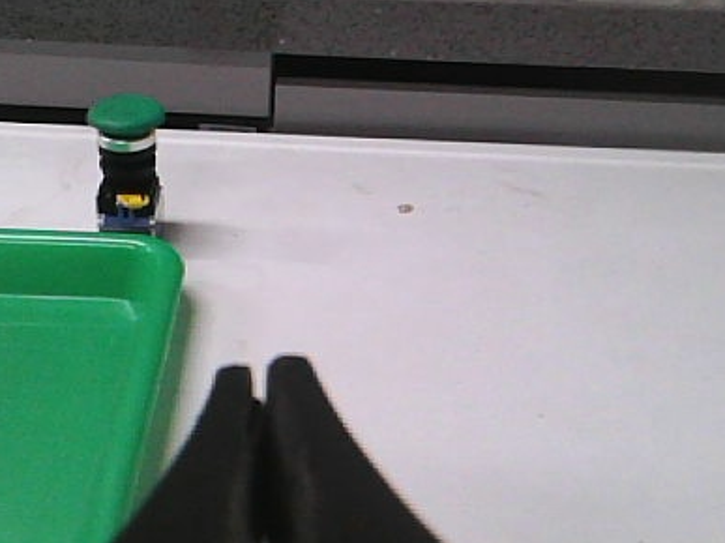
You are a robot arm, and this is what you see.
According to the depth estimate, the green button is 44.5cm from the camera.
